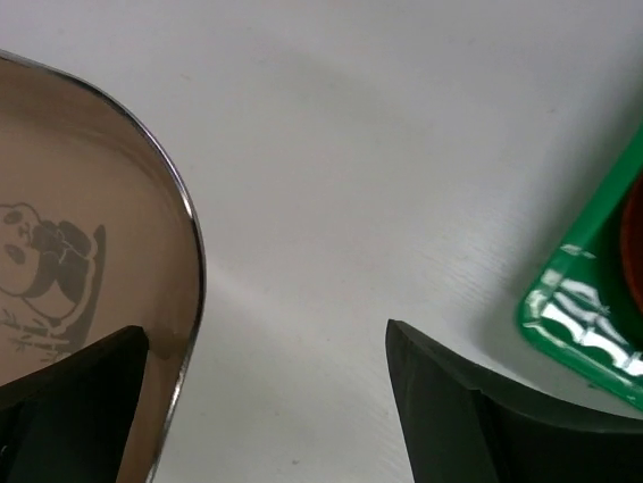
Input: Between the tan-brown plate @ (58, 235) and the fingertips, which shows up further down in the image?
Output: The fingertips.
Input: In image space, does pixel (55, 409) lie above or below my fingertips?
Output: Below.
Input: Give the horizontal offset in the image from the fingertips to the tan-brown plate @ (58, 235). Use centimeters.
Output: Left: 7 centimeters.
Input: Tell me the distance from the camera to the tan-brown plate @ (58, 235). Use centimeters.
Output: 15 centimeters.
